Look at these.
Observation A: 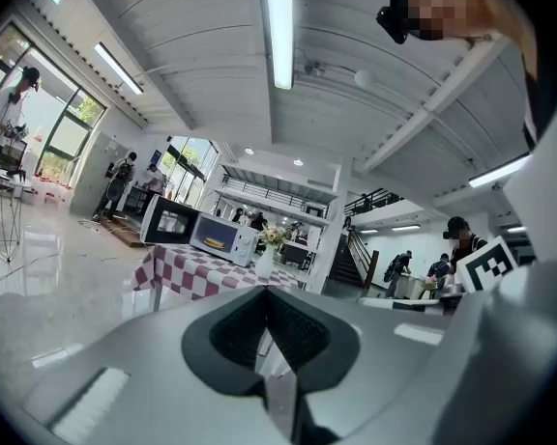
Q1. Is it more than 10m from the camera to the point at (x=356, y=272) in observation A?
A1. No

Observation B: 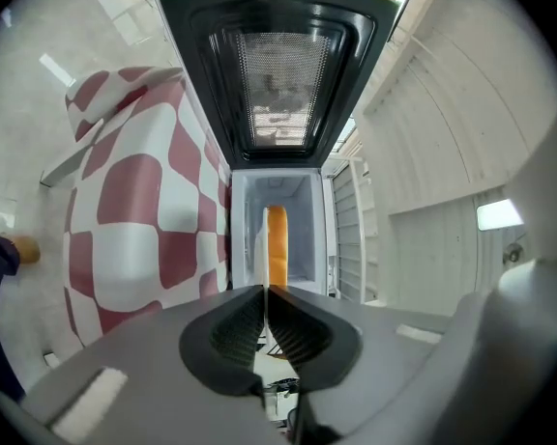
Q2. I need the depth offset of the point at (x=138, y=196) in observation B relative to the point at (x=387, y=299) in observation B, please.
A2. Approximately -1.82m.

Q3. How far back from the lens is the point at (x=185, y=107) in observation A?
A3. Somewhere near 2.15m.

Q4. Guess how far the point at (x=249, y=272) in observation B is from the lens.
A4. Approximately 0.37m.

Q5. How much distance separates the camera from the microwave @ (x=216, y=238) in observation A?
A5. That's 0.92m.

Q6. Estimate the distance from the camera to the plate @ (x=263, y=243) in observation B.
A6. Approximately 0.13m.

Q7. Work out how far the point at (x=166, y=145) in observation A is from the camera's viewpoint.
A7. 3.63m or so.

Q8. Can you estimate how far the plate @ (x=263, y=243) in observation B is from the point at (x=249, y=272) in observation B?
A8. approx 0.28m

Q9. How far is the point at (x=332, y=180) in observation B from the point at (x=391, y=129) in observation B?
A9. Around 1.41m, point to point.

